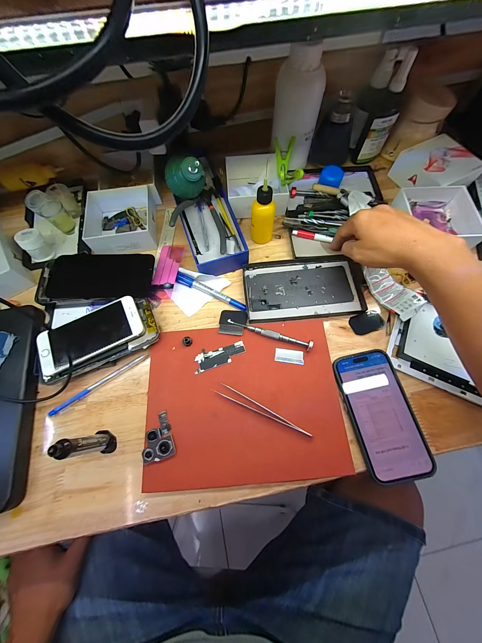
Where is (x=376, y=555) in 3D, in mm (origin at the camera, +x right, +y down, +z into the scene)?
(204, 353, 355)

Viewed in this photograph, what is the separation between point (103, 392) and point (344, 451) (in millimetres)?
318

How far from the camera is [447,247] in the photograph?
9.39 inches

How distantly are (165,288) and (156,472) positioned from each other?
24.6 centimetres

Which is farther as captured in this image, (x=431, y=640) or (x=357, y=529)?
(x=431, y=640)

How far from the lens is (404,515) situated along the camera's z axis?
15.82 inches

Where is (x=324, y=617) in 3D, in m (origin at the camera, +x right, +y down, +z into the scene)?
(0.120, 0.424, 0.338)

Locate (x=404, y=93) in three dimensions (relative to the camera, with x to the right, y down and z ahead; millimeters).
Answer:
(266, -371, 384)

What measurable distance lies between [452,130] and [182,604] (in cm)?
95.4

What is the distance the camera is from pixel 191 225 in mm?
418

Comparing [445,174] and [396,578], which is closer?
[396,578]

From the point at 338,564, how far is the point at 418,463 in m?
0.237

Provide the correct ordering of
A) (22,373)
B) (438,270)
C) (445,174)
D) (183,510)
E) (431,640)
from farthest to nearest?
(431,640) → (445,174) → (22,373) → (183,510) → (438,270)

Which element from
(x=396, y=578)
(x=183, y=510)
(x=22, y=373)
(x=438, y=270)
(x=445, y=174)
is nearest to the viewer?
(x=438, y=270)

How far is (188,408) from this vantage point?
0.980ft

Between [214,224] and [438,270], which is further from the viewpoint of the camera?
[214,224]

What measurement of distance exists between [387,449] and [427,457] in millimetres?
42

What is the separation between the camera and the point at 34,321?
0.340 m

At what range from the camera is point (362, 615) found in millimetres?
330

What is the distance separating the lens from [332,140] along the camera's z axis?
1.388ft

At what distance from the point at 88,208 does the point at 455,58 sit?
66.9 cm

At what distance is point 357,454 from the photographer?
11.21 inches

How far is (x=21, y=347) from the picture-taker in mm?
322
